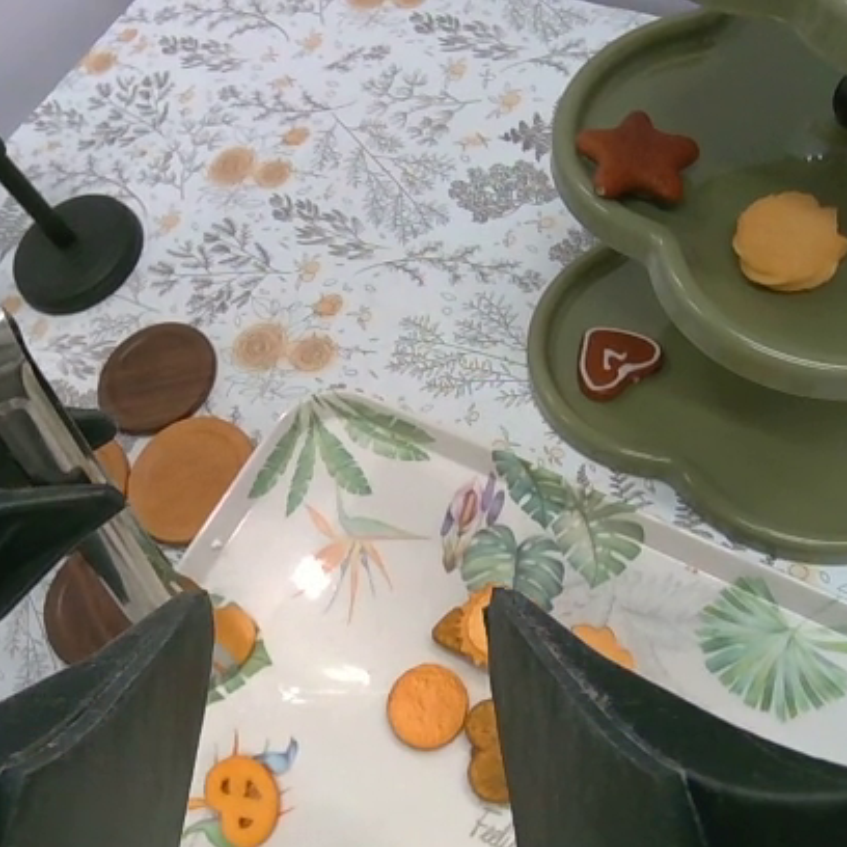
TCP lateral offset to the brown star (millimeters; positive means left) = -121
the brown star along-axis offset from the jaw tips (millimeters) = 249
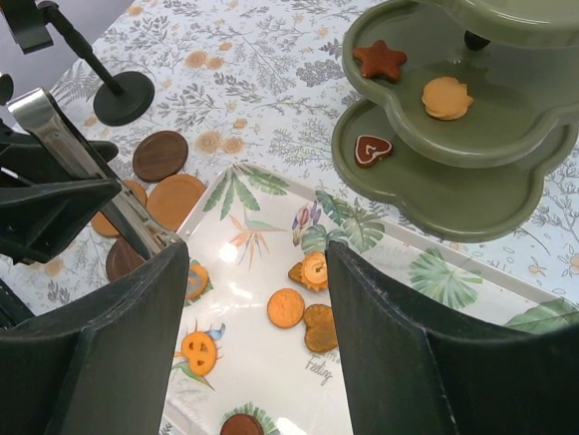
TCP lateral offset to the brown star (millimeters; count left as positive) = -115
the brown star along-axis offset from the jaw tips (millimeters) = 259
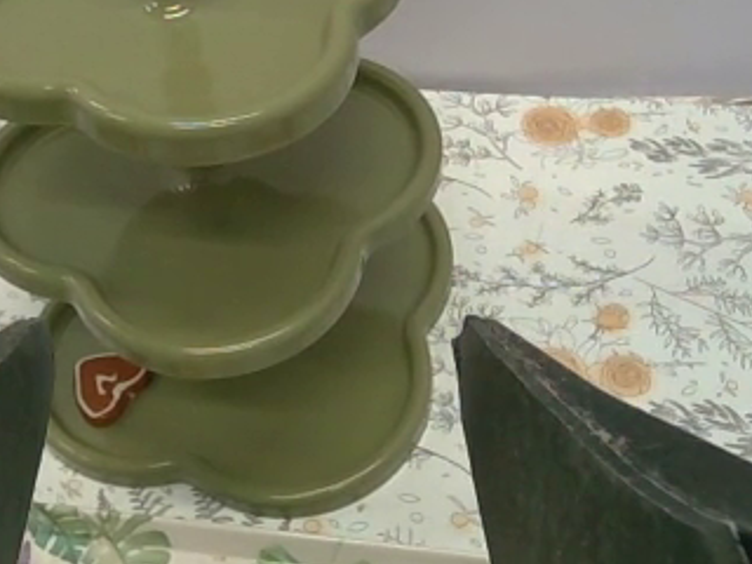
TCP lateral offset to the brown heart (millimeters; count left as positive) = 90
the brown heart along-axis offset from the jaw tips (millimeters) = 203
